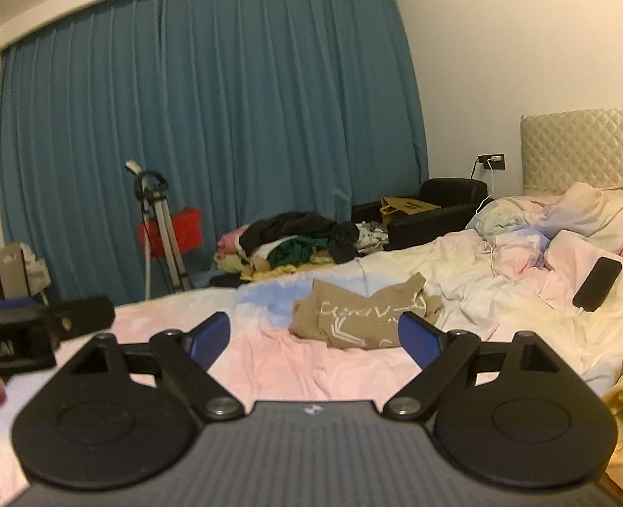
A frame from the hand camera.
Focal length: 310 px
### From the camera's point of view, is the point at (195, 297) or the point at (89, 196) farther away? Answer in a sentence.
The point at (89, 196) is the farther one.

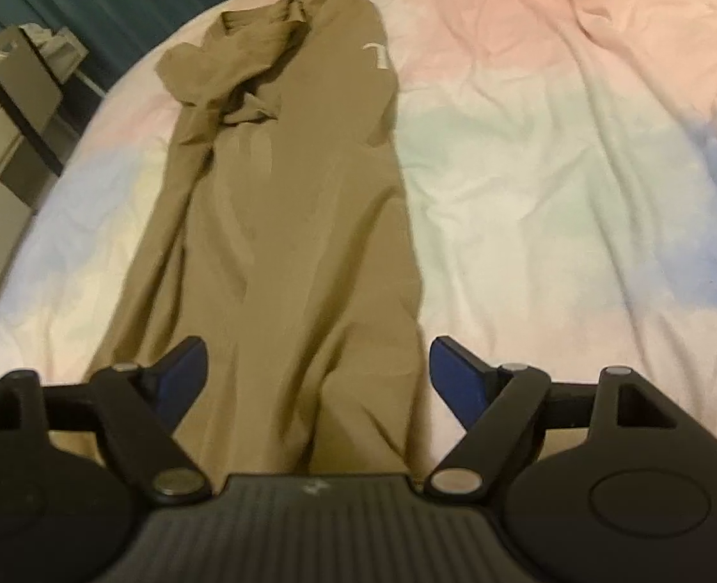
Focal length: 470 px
### From the camera's point of view, is the point at (527, 192) or the point at (160, 34) farther away? Answer in a sentence.
The point at (160, 34) is the farther one.

